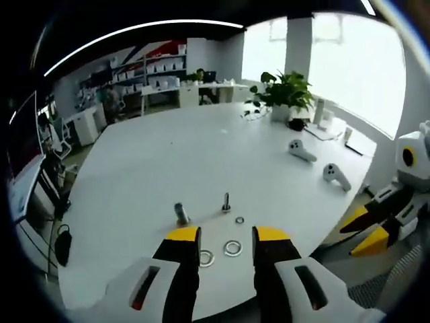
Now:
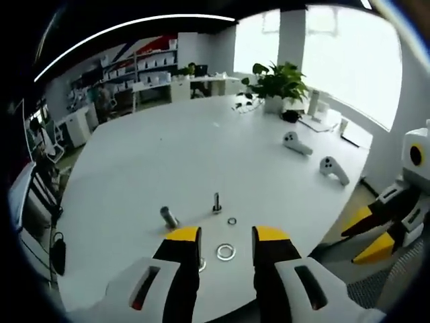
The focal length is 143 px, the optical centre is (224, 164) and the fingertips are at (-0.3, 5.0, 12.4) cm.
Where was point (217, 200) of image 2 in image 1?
[227, 200]
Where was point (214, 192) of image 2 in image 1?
[225, 192]
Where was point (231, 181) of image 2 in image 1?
[239, 183]
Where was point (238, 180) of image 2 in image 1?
[246, 183]
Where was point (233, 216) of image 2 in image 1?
[241, 216]
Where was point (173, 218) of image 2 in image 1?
[185, 215]
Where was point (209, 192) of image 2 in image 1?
[219, 192]
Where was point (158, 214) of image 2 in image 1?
[172, 210]
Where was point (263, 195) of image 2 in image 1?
[269, 197]
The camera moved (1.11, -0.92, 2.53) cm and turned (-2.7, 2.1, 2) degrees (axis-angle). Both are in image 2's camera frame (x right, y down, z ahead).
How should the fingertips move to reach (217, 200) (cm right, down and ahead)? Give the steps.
In image 1: (227, 200)
Lens distortion: small
Without the rotation = (227, 200) rotated by (2.7, -2.1, -2) degrees = (223, 193)
Parallax in y = 193 - 200 = -7 px, too small to triangulate
Estimated depth ≈ 27.4 cm
Right of the camera ≈ -1.4 cm
Down from the camera ≈ 7.1 cm
Offset = (right, down, depth) - fingertips = (-1.4, 7.1, 27.4) - (-0.3, 5.0, 12.4) = (-1.1, 2.1, 15.0) cm
Between the fingers? no
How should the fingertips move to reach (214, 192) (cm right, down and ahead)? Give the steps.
In image 1: (225, 192)
Lens distortion: small
Without the rotation = (225, 192) rotated by (2.7, -2.1, -2) degrees = (221, 185)
Parallax in x = 221 - 214 = 7 px, too small to triangulate
Estimated depth ≈ 34.4 cm
Right of the camera ≈ -2.4 cm
Down from the camera ≈ 6.9 cm
Offset = (right, down, depth) - fingertips = (-2.4, 6.9, 34.4) - (-0.3, 5.0, 12.4) = (-2.1, 1.9, 22.0) cm
Between the fingers? no
